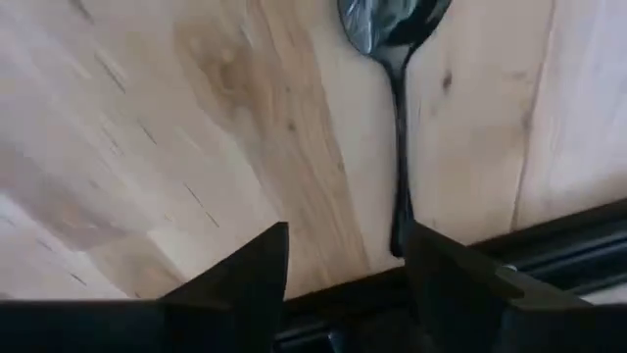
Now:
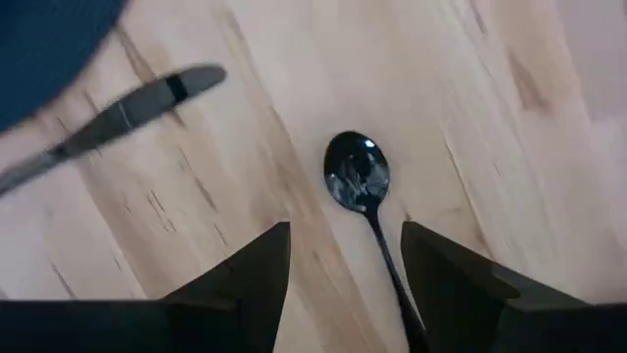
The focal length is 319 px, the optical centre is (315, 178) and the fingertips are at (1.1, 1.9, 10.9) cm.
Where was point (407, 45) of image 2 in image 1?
out of view
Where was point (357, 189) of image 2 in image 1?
[385, 25]
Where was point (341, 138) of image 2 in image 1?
out of view
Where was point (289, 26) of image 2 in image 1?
out of view
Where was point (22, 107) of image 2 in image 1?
out of view
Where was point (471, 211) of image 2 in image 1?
[537, 77]
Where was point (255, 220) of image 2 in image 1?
[186, 56]
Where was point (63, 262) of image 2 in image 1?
out of view
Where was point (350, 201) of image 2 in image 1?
[368, 42]
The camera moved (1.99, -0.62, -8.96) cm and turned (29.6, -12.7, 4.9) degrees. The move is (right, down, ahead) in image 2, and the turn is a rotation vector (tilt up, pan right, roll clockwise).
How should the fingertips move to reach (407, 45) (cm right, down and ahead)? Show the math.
Same point in image 1: out of view, so can't triangulate
Estimated depth ≈ 19.3 cm
Right of the camera = (x - centre x) · depth / focal length = (407 - 315) · 19.3 / 319 = 5.6 cm
Down from the camera = (y - centre y) · depth / focal length = (45 - 178) · 19.3 / 319 = -8.0 cm
Offset = (right, down, depth) - fingertips = (5.6, -8.0, 19.3) - (1.1, 1.9, 10.9) = (4.5, -9.9, 8.4) cm
Would the fingertips close on that exact spot? no
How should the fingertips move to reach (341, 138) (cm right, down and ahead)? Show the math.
Same point in image 1: out of view, so can't triangulate
Estimated depth ≈ 19.2 cm
Right of the camera = (x - centre x) · depth / focal length = (341 - 315) · 19.2 / 319 = 1.6 cm
Down from the camera = (y - centre y) · depth / focal length = (138 - 178) · 19.2 / 319 = -2.4 cm
Offset = (right, down, depth) - fingertips = (1.6, -2.4, 19.2) - (1.1, 1.9, 10.9) = (0.5, -4.3, 8.3) cm
Would the fingertips close on that exact spot? no
